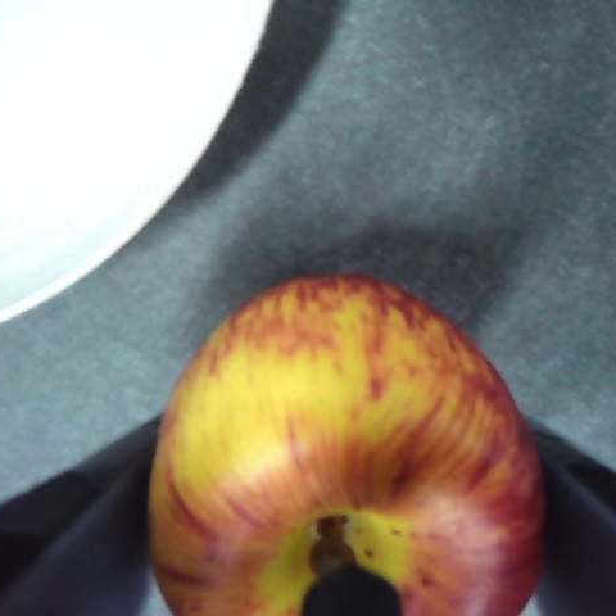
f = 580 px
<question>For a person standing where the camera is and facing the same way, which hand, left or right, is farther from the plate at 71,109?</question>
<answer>Right.</answer>
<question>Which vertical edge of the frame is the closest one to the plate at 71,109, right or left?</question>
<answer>Left.</answer>
